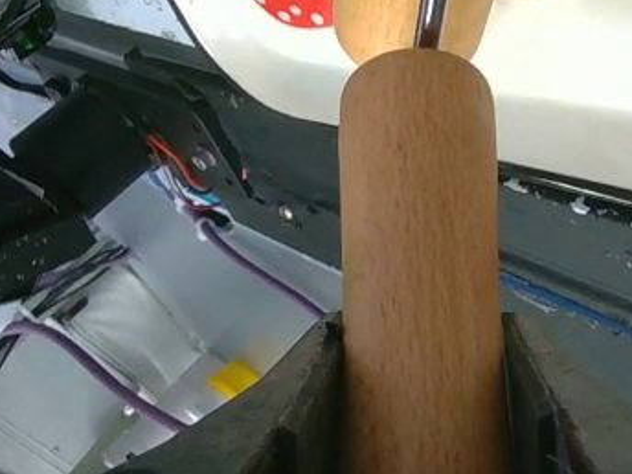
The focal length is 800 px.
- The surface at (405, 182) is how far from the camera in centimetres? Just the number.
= 12.4
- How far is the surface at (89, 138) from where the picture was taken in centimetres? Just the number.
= 47.1
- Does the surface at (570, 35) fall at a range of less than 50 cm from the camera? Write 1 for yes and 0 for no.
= 1
